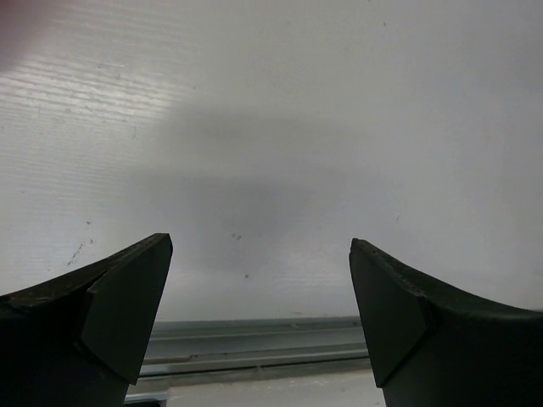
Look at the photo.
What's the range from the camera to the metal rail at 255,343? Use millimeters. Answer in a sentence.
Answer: Looking through the camera, the metal rail at 255,343 is about 332 mm away.
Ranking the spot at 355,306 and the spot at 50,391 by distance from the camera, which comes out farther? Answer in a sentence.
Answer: When the spot at 355,306 and the spot at 50,391 are compared by camera distance, the farther is the spot at 355,306.
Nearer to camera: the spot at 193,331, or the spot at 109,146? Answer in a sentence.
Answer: Comparing the spot at 193,331 and the spot at 109,146, the smaller distance from the camera belongs to the spot at 109,146.
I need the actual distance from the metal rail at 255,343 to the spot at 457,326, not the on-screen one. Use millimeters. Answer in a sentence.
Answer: The direct distance between the metal rail at 255,343 and the spot at 457,326 works out to 297 mm.
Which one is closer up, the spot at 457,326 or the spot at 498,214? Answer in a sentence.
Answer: In the comparison between the spot at 457,326 and the spot at 498,214, the closer to the camera is the spot at 457,326.
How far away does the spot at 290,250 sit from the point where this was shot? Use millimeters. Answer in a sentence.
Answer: The depth of the spot at 290,250 is 311 mm.
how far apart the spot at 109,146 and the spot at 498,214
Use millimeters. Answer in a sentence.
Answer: The estimated distance from the spot at 498,214 to the spot at 109,146 is 399 mm.
